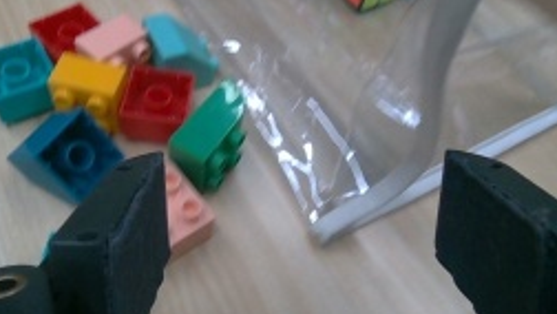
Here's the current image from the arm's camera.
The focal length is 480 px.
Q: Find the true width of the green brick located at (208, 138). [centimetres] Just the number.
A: 4.1
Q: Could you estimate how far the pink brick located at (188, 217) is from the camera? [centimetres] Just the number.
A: 20.3
